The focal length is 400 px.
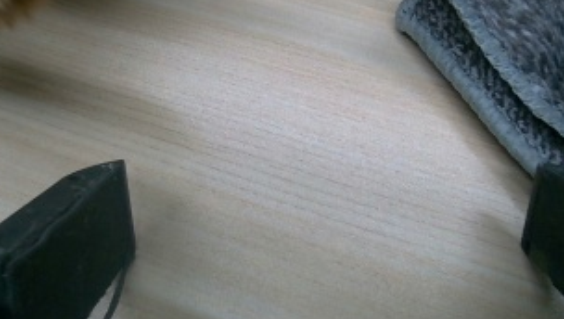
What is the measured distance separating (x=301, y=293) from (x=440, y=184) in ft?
0.149

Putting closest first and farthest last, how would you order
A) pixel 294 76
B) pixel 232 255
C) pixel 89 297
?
pixel 89 297 < pixel 232 255 < pixel 294 76

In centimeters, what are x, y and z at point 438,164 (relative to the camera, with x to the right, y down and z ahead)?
(4.2, 0.1, 10.6)

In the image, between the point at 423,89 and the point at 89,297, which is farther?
the point at 423,89

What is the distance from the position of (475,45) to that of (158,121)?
0.090 meters

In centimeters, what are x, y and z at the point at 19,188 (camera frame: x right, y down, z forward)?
(-6.9, 0.7, 10.7)

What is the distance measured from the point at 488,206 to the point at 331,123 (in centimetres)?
4.6

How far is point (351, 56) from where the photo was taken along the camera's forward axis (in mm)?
122

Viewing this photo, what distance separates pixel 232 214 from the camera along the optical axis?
10.2 centimetres

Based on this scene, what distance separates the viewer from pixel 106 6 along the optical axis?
133mm

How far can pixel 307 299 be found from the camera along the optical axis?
3.67 inches

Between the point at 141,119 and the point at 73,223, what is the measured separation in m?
0.054

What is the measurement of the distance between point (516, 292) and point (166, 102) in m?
0.102

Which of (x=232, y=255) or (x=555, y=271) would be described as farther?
(x=232, y=255)

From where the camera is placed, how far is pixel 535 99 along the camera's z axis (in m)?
0.097

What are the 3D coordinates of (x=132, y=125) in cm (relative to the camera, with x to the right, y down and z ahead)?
(-4.2, -1.0, 11.4)

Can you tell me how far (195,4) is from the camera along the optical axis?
0.133 metres

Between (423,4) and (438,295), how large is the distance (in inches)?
3.13

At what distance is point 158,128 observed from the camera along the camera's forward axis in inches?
4.45

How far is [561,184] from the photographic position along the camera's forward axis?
0.235 ft

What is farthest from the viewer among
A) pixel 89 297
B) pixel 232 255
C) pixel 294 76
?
pixel 294 76

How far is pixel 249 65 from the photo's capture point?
4.79 inches

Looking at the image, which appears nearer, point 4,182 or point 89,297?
point 89,297
